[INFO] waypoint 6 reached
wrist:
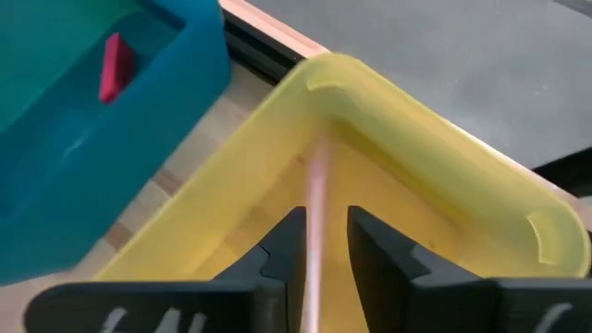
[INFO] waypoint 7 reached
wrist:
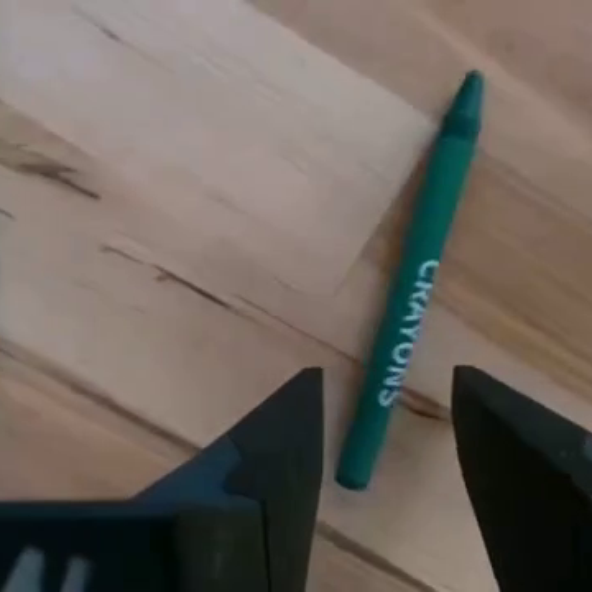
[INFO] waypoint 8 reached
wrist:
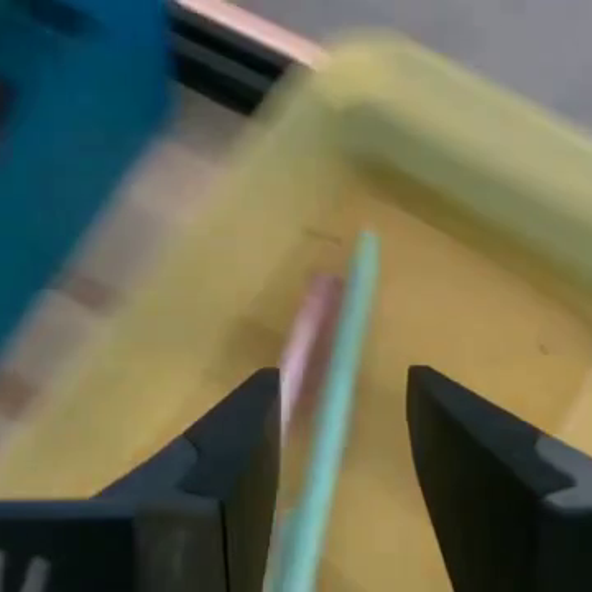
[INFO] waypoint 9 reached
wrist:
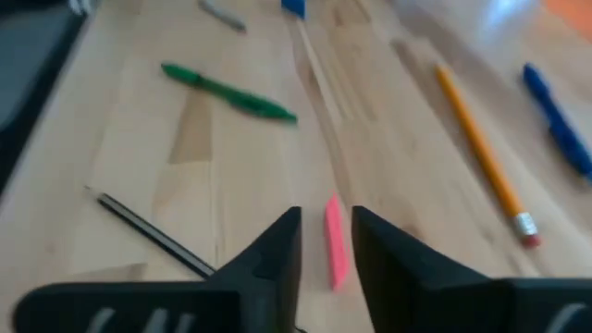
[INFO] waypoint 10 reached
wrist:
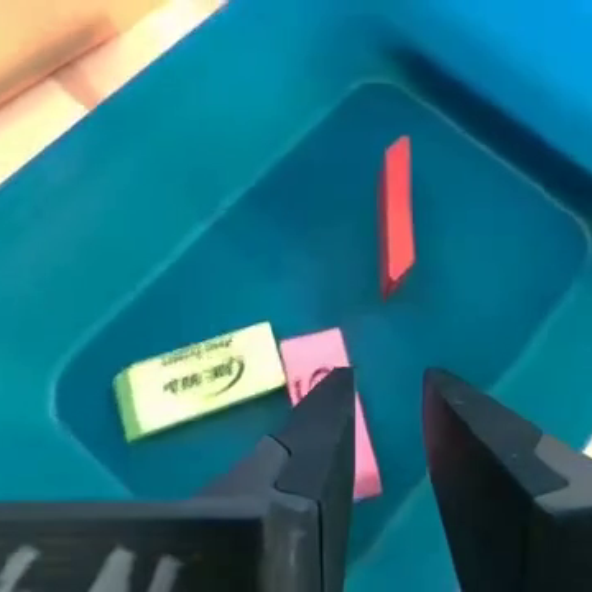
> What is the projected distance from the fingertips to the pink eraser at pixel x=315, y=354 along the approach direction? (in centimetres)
5.1 cm.
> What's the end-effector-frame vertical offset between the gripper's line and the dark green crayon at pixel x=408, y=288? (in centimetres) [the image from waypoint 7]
Up 1.8 cm.
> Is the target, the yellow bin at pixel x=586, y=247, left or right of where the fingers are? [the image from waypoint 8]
Right.
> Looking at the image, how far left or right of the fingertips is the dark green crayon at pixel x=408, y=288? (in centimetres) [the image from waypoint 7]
Right 0.3 cm.
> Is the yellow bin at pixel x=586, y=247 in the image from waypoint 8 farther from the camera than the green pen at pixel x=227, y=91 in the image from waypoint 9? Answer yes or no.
No.
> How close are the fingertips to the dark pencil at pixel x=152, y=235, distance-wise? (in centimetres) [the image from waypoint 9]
12.4 cm.
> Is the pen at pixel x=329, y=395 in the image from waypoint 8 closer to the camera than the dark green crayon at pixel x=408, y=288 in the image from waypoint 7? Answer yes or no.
No.
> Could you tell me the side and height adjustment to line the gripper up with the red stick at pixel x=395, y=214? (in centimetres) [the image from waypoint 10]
Right 0.5 cm, then up 2.2 cm.
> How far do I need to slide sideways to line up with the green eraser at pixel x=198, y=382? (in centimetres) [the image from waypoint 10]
Left 5.4 cm.
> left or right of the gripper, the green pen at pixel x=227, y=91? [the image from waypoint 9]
Left.
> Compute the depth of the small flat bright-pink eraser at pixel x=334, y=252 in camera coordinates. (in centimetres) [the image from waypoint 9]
17.2 cm.
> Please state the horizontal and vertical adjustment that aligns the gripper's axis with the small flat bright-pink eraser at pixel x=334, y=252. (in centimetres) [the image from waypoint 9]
Right 0.8 cm, then down 5.0 cm.
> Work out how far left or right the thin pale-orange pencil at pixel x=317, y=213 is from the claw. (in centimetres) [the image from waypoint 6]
Left 0.1 cm.
